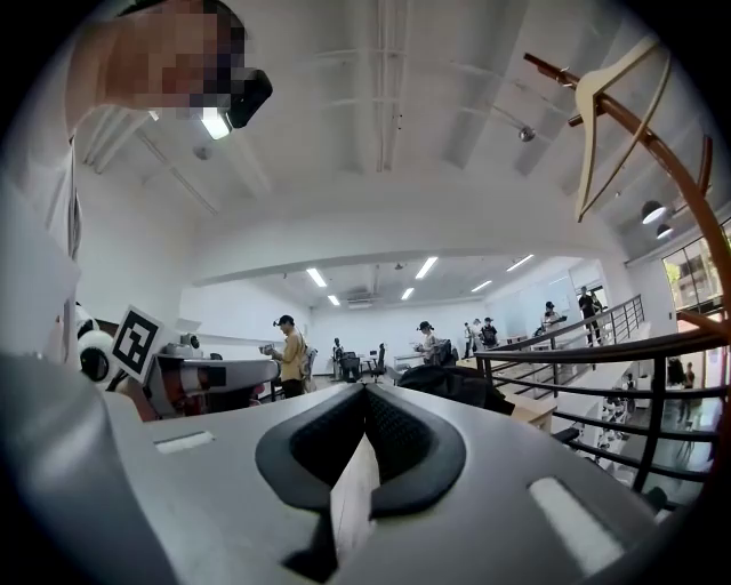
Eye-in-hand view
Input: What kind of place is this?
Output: A large white indoor workspace
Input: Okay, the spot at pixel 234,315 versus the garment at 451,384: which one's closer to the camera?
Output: the garment at 451,384
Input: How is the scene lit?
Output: It is lit by bright ceiling lights, with some daylight coming through windows on the right.
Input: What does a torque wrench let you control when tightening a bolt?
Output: How much turning force is applied
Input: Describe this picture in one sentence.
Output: A wide, round-edged view over a gripper's dark fingertips shows a white room with several people wearing caps or headgear, a dark railing, and a wooden hanger on a curved brown stand.
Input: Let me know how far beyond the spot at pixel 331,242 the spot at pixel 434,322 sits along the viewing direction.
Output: about 12.0 ft
